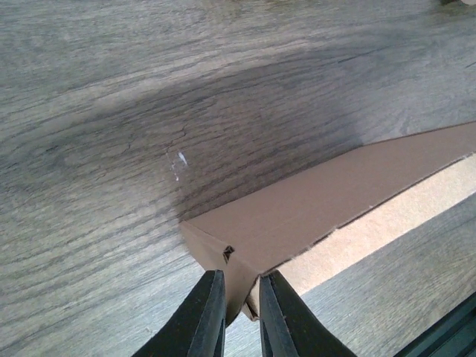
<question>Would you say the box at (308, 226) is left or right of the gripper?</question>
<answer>right</answer>
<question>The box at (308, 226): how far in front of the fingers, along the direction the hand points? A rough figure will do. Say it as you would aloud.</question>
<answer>four centimetres</answer>
